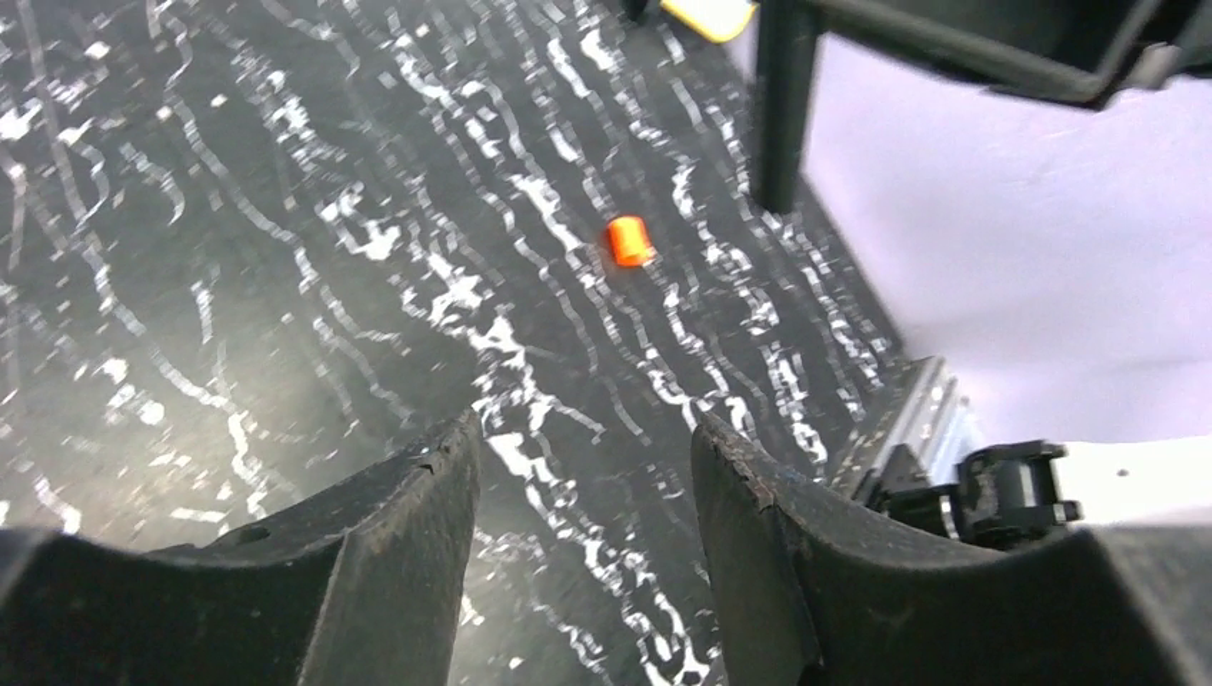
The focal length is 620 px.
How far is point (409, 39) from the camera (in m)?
0.402
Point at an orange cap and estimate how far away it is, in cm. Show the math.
Position in the image: (629, 232)
Endpoints: (621, 216), (638, 266)
Size in pixels = √((638 - 621)² + (266 - 216)²) = 53 px
True size ≈ 3.9 cm
Distance = focal length × true size / size in pixels = 620 × 3.9 / 53 = 45.6 cm
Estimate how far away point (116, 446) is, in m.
0.234
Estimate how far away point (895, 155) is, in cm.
67.8
